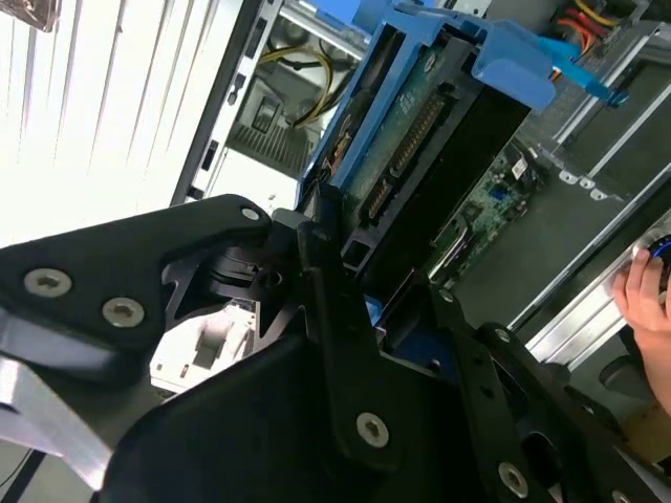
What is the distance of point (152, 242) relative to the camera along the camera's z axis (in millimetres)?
83

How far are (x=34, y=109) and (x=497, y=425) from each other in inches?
22.57

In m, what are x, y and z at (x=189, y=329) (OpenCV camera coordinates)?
(-0.224, 0.125, 0.646)

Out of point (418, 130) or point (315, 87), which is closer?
point (418, 130)

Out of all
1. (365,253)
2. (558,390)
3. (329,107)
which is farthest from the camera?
(329,107)

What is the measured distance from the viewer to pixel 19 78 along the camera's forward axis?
45.1 centimetres

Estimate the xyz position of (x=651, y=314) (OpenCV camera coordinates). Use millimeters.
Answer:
(415, 85, 536)

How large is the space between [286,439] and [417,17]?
12.6 cm

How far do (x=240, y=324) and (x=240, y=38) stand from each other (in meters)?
0.440

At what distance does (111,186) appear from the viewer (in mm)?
518

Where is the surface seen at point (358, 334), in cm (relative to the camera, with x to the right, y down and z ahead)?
(0.5, 1.7, 8.2)

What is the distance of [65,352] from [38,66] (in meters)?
0.520

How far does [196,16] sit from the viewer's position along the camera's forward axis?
419 millimetres

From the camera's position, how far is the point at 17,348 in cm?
6.2

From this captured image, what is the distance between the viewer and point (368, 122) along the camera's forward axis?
0.146 metres

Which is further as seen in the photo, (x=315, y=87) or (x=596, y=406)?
(x=596, y=406)

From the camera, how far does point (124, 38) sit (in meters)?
0.430

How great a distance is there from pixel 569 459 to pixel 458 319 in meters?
0.042

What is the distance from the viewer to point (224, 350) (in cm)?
65.5

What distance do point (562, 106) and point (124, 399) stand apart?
1.277ft

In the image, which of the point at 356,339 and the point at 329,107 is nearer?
the point at 356,339

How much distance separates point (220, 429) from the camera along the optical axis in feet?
0.200

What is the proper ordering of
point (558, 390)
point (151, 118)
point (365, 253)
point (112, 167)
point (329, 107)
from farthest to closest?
point (112, 167) > point (151, 118) > point (329, 107) > point (365, 253) > point (558, 390)
